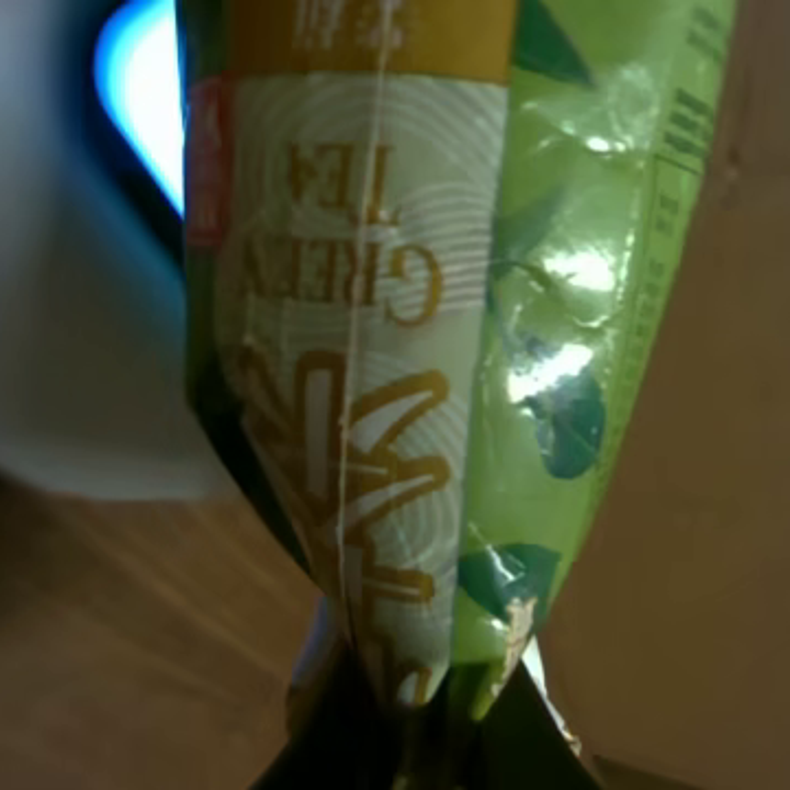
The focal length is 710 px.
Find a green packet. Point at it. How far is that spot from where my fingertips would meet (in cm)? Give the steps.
Where the fingertips would meet: pixel (424, 653), depth ≈ 9.5 cm
Green packet: pixel (448, 145), depth ≈ 6.2 cm
Forward = object depth - fingertip depth = 6.2 - 9.5 = -3.3 cm
Right of the fingertips ≈ 0.2 cm
Down from the fingertips ≈ -5.6 cm
Straight-line distance = sqrt(forward^2 + right^2 + down^2) = sqrt((-3.3)^2 + 0.2^2 + (-5.6)^2) = 6.5 cm
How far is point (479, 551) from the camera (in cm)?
6.8
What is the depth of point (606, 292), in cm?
6.9
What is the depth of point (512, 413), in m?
0.07
